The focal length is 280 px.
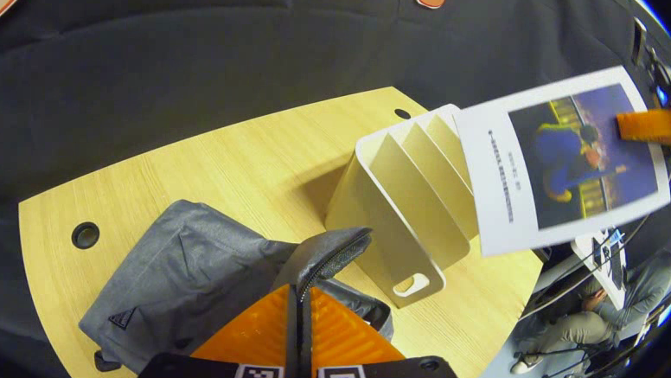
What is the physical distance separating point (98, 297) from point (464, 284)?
0.657 m

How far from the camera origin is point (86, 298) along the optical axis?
0.880 feet

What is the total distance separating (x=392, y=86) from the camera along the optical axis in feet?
3.123

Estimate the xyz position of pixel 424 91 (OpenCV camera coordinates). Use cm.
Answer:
(43.2, -50.8, 117.7)

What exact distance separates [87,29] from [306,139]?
52.7cm

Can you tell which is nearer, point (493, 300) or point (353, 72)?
point (493, 300)

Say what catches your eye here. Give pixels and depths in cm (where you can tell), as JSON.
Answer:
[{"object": "table", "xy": [225, 159], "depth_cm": 54.1}, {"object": "grey schoolbag", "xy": [182, 280], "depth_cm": 33.4}, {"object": "white bookshelf", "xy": [406, 210]}]

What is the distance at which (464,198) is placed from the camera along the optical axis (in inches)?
18.51

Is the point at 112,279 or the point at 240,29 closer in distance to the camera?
the point at 112,279

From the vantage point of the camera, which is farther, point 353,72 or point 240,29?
point 353,72

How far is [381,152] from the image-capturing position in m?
0.453

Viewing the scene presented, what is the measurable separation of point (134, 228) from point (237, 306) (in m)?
0.238

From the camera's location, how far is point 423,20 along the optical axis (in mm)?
652

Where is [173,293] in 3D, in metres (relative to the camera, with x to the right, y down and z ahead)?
(-0.223, 0.173, 0.317)

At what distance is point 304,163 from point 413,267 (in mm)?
346

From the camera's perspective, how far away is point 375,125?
76.0cm

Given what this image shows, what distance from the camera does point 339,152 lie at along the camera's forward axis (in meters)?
0.646

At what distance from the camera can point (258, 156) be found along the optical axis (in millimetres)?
573
